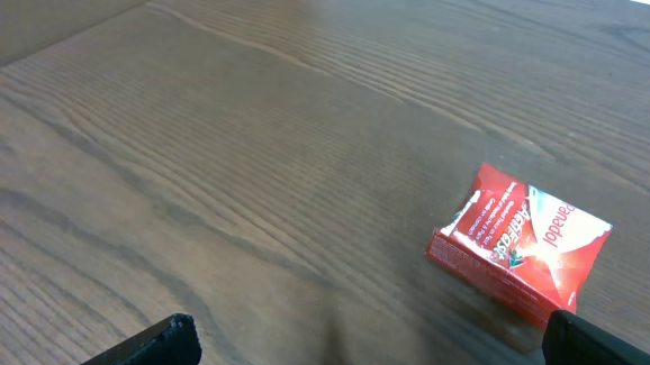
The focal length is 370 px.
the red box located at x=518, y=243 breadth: 7.5 cm
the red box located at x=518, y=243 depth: 20.3 cm
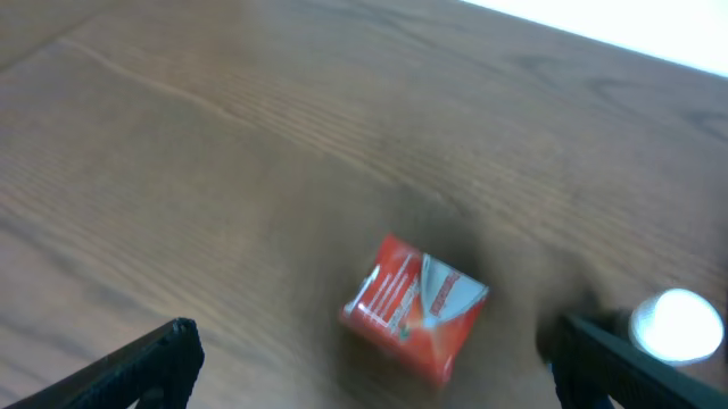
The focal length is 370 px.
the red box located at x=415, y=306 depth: 25.0 cm
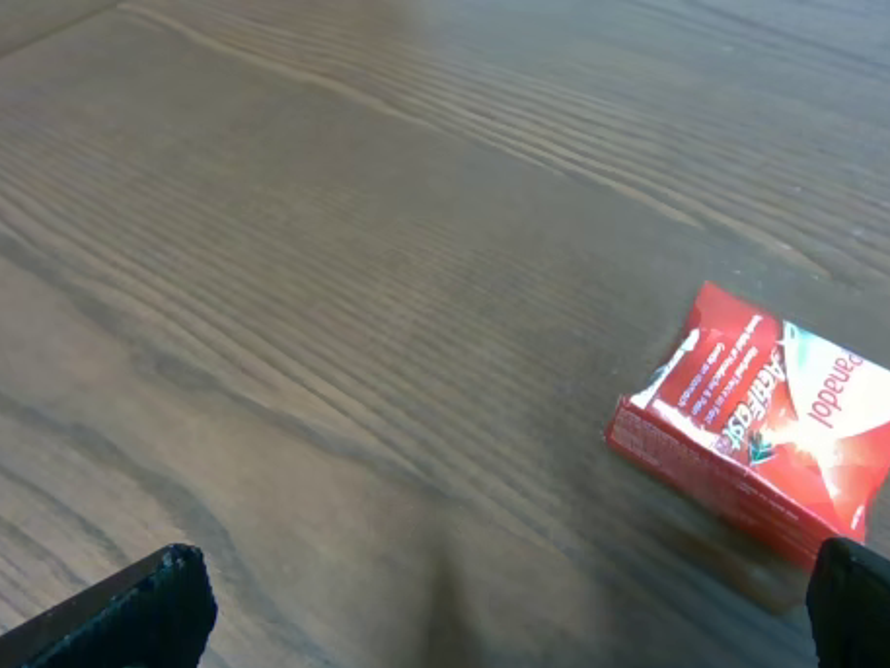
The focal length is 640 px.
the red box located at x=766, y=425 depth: 20.2 cm
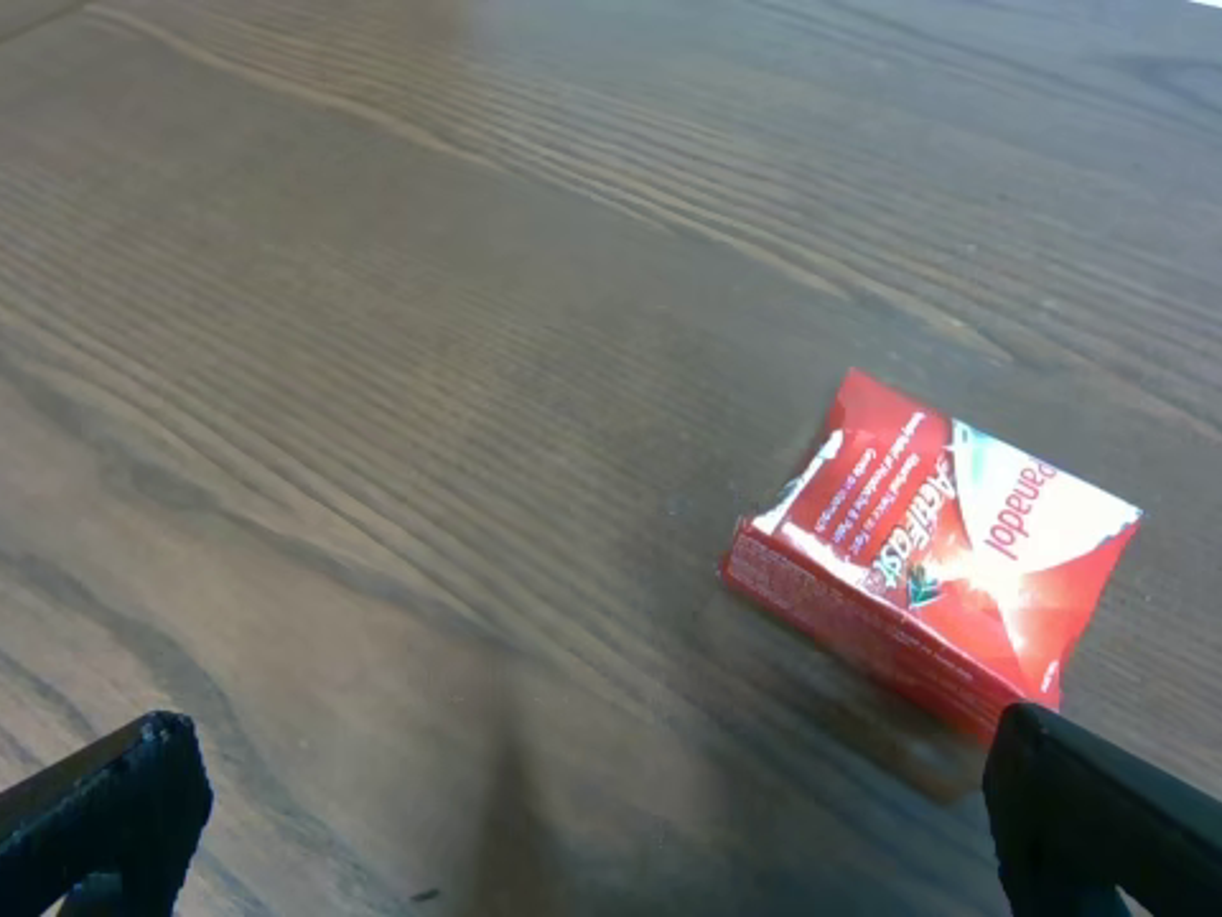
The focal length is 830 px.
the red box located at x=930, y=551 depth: 20.3 cm
